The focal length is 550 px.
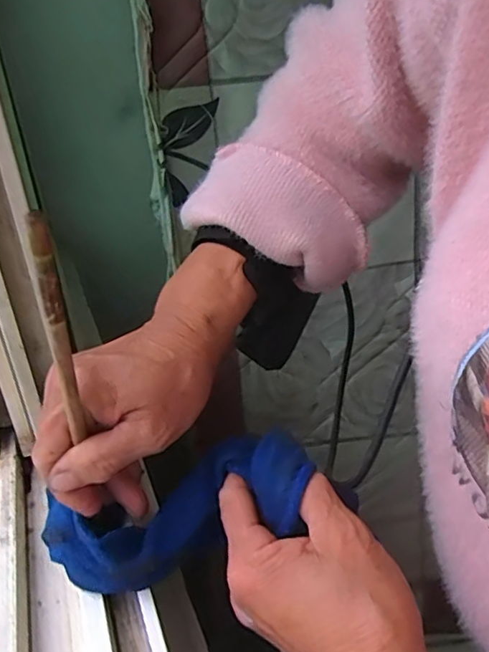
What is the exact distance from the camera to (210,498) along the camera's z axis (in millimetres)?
296

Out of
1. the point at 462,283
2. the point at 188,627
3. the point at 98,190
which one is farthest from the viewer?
the point at 98,190

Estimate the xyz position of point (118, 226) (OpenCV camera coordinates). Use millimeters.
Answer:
(-261, -207, 1125)

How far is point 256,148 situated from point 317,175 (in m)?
0.039

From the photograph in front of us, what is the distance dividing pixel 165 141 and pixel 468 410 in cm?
71.9

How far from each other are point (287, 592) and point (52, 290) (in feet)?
0.534

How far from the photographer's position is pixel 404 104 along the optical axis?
272 mm

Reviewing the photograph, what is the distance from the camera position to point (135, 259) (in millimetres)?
1165

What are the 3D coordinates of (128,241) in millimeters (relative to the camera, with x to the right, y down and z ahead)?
(-244, -179, 1147)

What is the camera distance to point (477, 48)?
195 millimetres

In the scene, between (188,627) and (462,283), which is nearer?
(462,283)

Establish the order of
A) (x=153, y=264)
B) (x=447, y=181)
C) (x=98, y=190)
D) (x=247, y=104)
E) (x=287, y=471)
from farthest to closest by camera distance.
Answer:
(x=153, y=264)
(x=98, y=190)
(x=247, y=104)
(x=287, y=471)
(x=447, y=181)

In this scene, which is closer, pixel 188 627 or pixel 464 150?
pixel 464 150

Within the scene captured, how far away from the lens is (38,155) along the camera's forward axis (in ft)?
3.030

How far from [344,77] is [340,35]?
0.88 inches

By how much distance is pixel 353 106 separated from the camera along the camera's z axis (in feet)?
0.924

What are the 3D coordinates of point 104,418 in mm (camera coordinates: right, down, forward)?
(-70, 46, 272)

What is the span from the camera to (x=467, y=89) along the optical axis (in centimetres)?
20.6

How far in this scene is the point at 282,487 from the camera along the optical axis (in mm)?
271

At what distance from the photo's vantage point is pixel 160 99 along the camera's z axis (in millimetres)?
803

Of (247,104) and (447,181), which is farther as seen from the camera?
(247,104)

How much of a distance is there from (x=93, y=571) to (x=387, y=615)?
0.147 metres

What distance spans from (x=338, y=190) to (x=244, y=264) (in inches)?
2.67
